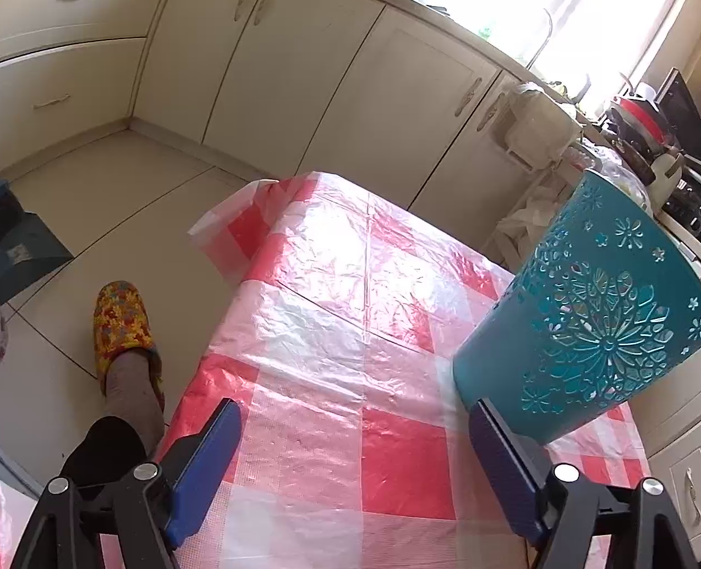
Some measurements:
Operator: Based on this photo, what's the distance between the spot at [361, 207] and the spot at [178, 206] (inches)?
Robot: about 30.1 in
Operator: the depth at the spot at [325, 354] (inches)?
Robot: about 7.0 in
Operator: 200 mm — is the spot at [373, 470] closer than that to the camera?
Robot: yes
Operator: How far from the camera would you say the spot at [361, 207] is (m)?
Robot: about 0.332 m
